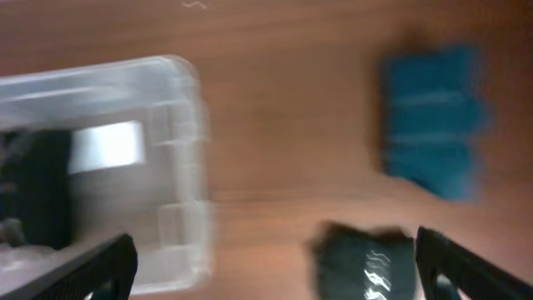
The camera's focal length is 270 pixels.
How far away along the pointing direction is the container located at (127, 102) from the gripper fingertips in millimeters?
Roughly 367 millimeters.
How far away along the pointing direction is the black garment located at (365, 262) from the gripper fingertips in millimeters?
Roughly 225 millimeters.
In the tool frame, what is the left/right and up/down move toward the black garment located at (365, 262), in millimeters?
149 millimeters right, then 249 millimeters down.
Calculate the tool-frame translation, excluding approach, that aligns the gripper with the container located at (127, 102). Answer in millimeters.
232 millimeters left, then 45 millimeters down.
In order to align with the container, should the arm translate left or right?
Left.
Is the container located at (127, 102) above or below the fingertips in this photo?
Above.
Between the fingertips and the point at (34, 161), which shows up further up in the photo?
The point at (34, 161).
